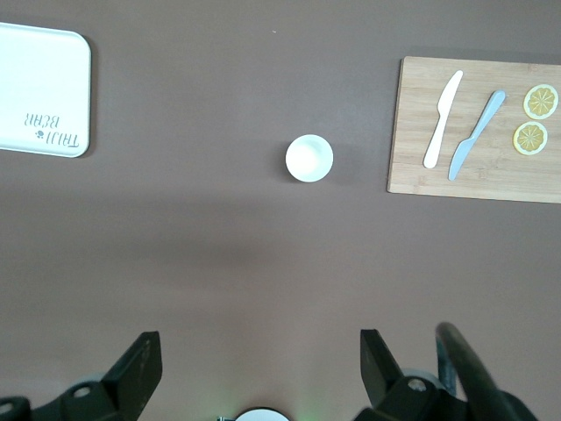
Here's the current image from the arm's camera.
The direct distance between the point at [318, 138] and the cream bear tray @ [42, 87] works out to 514 millimeters.
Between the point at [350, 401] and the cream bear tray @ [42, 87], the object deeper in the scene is the point at [350, 401].
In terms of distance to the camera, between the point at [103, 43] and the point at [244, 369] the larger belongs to the point at [244, 369].
